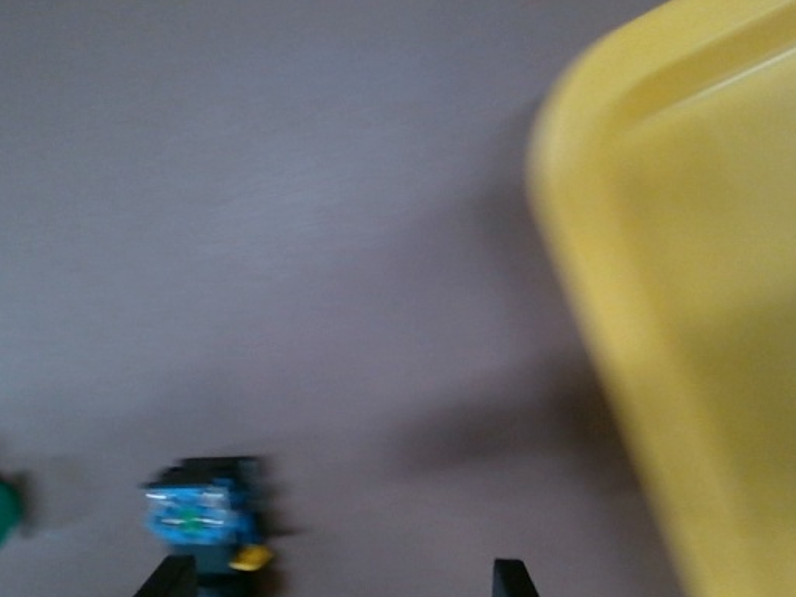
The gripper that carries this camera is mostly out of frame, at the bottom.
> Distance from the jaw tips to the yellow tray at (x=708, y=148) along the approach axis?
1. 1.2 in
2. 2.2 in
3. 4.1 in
1
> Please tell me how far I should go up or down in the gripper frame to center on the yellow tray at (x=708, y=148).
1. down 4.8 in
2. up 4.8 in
2
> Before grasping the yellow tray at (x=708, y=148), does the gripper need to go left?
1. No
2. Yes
1
